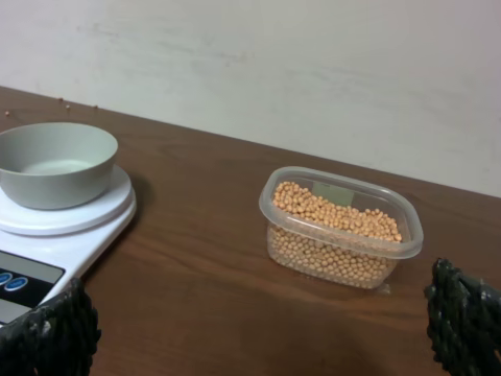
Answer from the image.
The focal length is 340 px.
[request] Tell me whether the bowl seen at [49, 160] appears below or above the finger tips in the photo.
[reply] above
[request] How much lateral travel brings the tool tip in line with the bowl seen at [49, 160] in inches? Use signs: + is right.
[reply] -9.0
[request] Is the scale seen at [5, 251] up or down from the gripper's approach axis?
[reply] down
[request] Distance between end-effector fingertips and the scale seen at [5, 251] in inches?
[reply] 11.5
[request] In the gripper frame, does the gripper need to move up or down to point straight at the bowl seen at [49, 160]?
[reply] down
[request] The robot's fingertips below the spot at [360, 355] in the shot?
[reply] no
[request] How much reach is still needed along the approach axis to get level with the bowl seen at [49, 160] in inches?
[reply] 11.1
